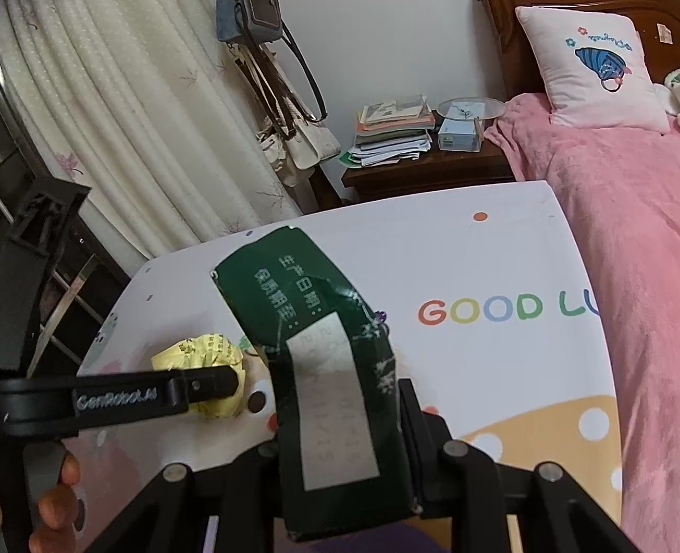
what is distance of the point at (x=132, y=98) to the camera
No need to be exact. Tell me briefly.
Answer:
It's about 16 inches away.
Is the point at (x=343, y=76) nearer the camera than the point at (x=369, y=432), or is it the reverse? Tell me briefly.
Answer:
The point at (x=369, y=432).
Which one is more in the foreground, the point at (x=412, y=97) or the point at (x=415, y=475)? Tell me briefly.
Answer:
The point at (x=415, y=475), I think.
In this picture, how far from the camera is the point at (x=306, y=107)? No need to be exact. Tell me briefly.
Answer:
The depth is 30 inches.
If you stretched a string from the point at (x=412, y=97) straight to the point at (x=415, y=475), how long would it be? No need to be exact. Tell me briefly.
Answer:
About 43 inches, straight-line.
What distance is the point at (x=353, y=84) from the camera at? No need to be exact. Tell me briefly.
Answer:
37 inches from the camera.
